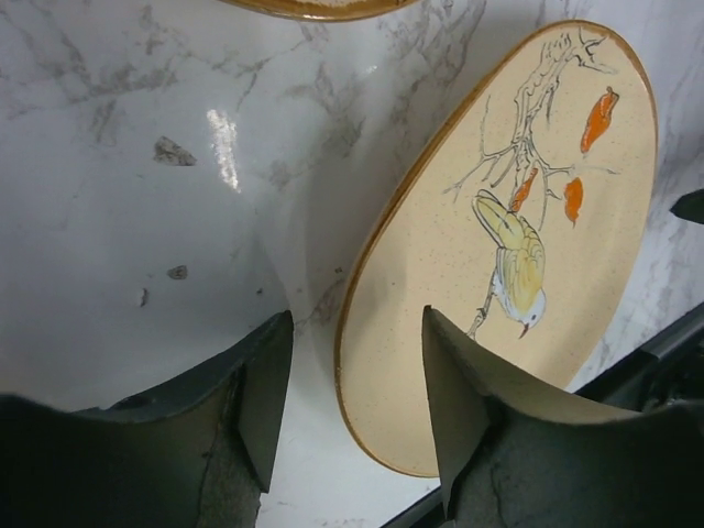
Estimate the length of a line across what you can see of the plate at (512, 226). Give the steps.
Physical size ≈ 19.2 cm
Edges: (374, 457), (634, 54)
Apparent size = √((634 - 374)² + (457 - 54)²) = 480 px
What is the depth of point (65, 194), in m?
0.101
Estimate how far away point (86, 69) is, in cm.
9.5
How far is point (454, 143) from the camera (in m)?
0.154
